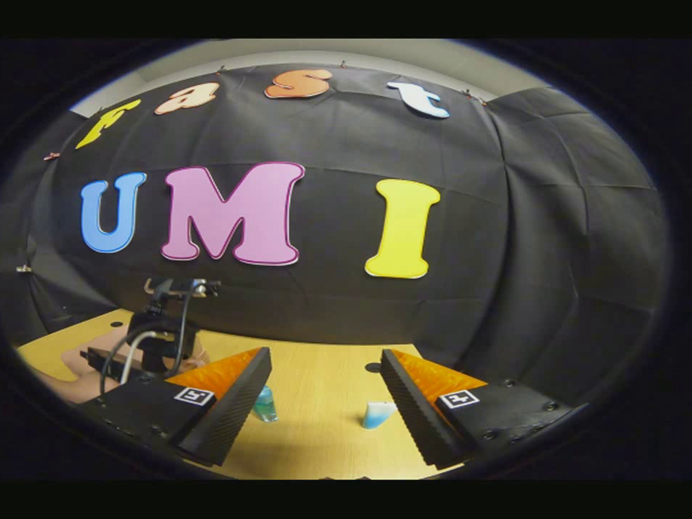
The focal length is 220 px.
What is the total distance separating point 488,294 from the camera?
574 millimetres

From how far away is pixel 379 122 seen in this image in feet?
1.40

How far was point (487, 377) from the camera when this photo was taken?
1.614 ft

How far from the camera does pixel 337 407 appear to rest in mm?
321

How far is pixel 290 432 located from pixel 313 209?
0.50 metres

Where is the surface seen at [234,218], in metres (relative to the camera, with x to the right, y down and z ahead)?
(-0.246, -0.109, 0.435)

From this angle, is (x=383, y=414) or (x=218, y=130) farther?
(x=218, y=130)

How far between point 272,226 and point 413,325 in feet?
1.54

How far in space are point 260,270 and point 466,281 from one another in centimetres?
55.3

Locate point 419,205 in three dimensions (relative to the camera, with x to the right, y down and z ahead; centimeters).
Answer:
(17.8, -14.7, 48.4)

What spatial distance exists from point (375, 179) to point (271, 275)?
0.35 m

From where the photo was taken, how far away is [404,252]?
1.662ft

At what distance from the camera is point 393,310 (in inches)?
21.48

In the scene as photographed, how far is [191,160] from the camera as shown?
38.1 centimetres

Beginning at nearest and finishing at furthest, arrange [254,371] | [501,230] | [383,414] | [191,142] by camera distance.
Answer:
[254,371] < [383,414] < [191,142] < [501,230]

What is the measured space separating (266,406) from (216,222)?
43.9cm

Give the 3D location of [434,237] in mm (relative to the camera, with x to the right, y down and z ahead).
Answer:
(220, -65, 507)

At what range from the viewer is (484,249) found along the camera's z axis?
53.4 centimetres

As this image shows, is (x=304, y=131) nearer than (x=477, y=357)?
Yes

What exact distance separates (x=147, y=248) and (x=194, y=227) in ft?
0.67

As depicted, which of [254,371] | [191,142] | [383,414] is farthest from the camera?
[191,142]

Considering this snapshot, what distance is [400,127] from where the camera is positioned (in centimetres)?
43.6
